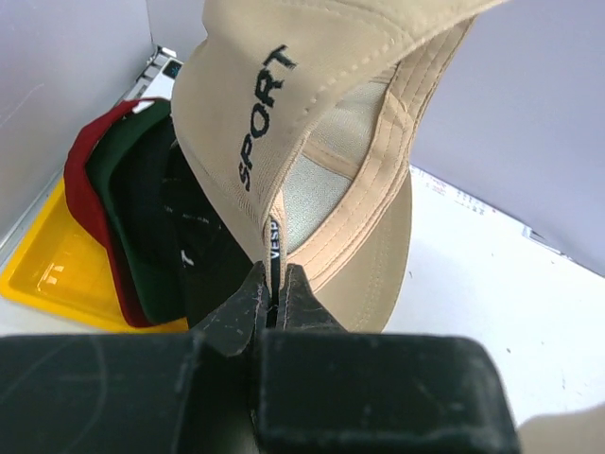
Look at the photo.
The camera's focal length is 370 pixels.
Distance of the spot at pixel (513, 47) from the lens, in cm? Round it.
About 44cm.
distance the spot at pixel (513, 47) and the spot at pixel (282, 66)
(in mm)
About 456mm.
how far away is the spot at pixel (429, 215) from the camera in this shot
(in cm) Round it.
About 65cm.
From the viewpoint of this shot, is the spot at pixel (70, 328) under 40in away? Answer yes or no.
Yes.
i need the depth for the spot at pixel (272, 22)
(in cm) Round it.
About 12cm.
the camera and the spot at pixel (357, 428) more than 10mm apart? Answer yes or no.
Yes.
